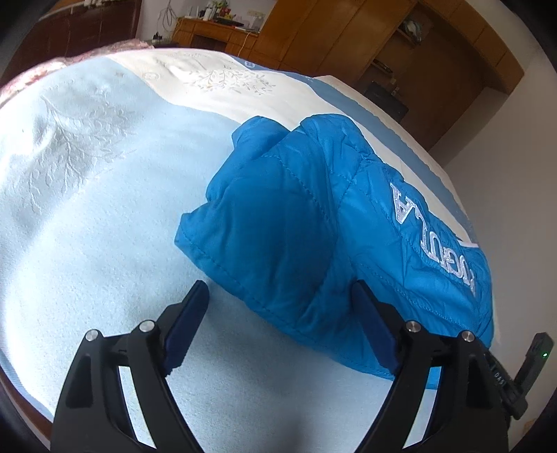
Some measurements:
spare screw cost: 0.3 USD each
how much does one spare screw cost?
Each spare screw costs 0.3 USD.
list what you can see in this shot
A bright blue garment with pale lettering, a pale blue and white bed-like surface, brown wooden furniture, a pale wall and black gripper fingers.
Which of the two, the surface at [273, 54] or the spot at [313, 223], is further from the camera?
surface at [273, 54]
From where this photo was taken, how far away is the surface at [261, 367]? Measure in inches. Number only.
4.4
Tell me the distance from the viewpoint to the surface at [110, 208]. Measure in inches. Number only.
5.1
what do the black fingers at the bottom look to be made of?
They look like black plastic, held together with metal screws.
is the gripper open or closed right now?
It's open, with a wide gap between the two black fingers.
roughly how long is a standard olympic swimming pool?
50 metres
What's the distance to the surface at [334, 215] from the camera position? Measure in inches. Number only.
5.5
